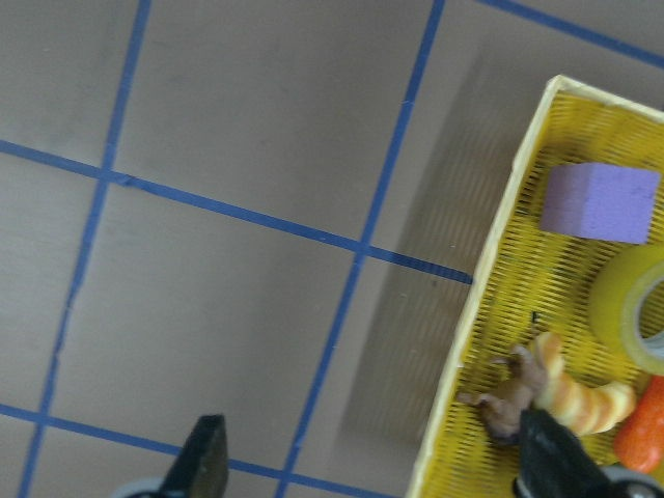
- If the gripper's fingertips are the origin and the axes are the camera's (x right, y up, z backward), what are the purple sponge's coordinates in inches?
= [7.8, 3.8, -8.6]
